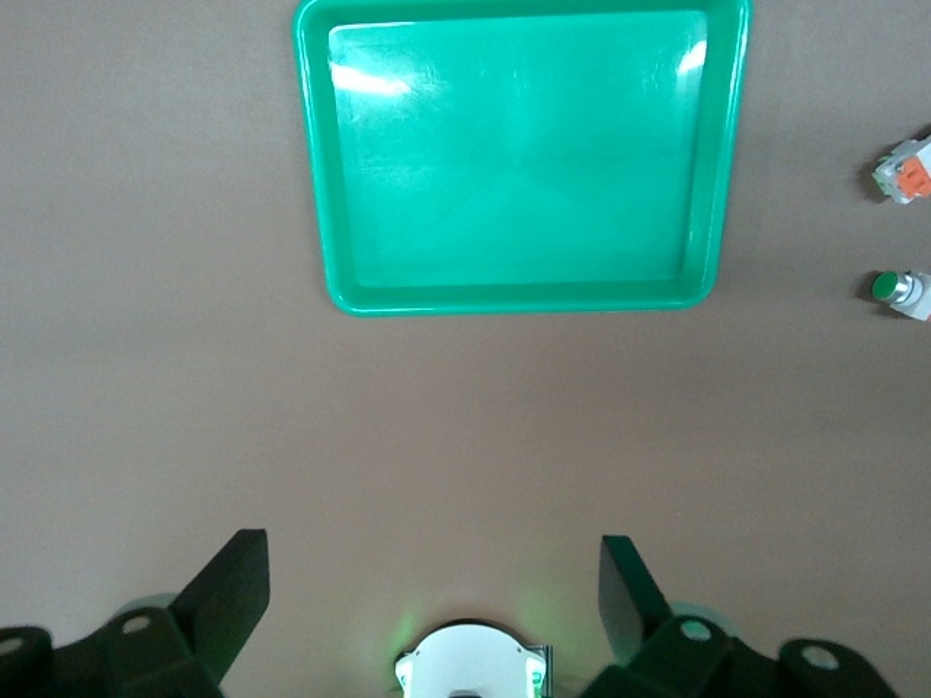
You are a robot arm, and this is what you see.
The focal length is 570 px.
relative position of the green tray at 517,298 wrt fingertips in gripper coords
right by 0.052 metres, up by 0.082 metres, forward by 0.348 metres
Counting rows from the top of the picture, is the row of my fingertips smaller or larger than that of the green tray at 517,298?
larger
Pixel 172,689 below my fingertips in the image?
yes
